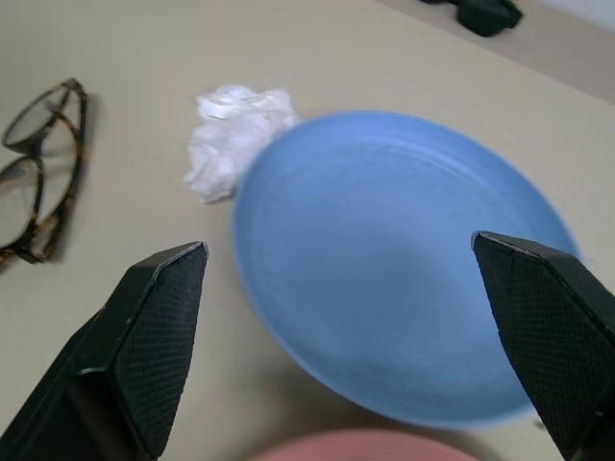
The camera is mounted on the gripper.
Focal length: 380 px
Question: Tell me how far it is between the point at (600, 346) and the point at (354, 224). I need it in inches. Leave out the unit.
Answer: 6.9

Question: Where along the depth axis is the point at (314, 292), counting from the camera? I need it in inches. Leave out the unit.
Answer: 7.8

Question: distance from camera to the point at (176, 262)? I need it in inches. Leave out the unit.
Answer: 3.2

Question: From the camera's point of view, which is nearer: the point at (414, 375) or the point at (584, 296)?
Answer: point at (584, 296)

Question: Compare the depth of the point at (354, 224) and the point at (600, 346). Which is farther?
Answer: point at (354, 224)

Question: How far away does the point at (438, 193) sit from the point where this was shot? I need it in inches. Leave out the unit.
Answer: 10.2

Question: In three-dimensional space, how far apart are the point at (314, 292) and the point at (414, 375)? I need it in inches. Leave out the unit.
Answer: 2.5

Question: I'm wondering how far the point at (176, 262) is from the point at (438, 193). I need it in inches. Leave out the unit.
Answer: 8.6

